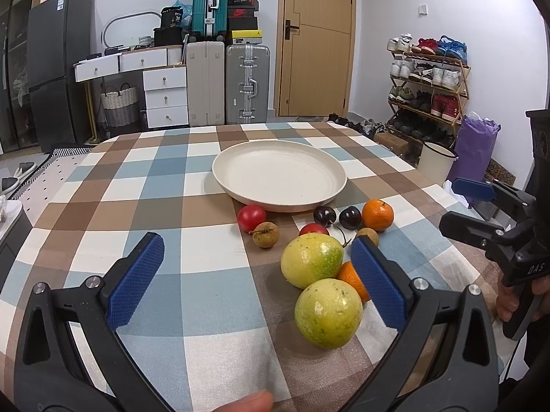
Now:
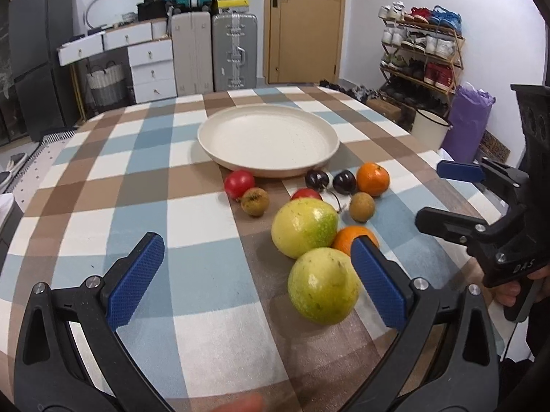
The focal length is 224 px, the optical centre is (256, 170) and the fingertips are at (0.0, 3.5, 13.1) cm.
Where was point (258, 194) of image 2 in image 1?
[269, 228]
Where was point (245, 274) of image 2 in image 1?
[254, 301]
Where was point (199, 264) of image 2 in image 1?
[210, 290]
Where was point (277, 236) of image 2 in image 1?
[286, 267]
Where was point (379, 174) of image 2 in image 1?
[384, 210]
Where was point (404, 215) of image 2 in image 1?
[406, 249]
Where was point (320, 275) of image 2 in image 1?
[325, 303]
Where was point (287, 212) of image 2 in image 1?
[296, 246]
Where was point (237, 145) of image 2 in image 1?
[250, 179]
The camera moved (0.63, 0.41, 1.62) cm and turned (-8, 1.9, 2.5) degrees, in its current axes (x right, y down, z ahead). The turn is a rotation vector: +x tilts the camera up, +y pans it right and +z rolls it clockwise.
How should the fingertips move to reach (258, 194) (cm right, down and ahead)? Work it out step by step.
Same point in image 1: (269, 228)
Lens distortion: small
Corrected for the turn = (269, 228) rotated by (8, -1.9, -2.5) degrees = (263, 195)
Parallax in x = 263 - 258 = 5 px, too small to triangulate
Depth by eye: about 24.0 cm
Right of the camera = (x - centre x) * depth / focal length = (258 - 256) * 24.0 / 224 = 0.2 cm
Down from the camera = (y - centre y) * depth / focal length = (194 - 170) * 24.0 / 224 = 2.6 cm
Offset = (right, down, depth) - fingertips = (0.2, 2.6, 24.0) - (0.0, 3.5, 13.1) = (0.2, -0.9, 10.9) cm
Between the fingers? no
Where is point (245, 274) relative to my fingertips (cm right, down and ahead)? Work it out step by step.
Same point in image 1: (254, 301)
Lens distortion: too large to triangulate
Depth by eye: about 18.8 cm
Right of the camera: about -1.0 cm
Down from the camera: about 9.4 cm
Offset = (right, down, depth) - fingertips = (-1.0, 9.4, 18.8) - (0.0, 3.5, 13.1) = (-1.0, 5.9, 5.7) cm
Between the fingers? no
